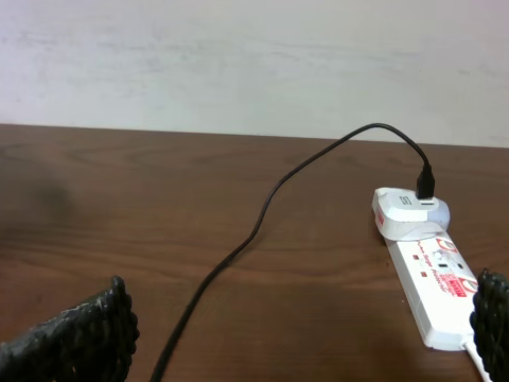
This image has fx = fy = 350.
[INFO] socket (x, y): (440, 285)
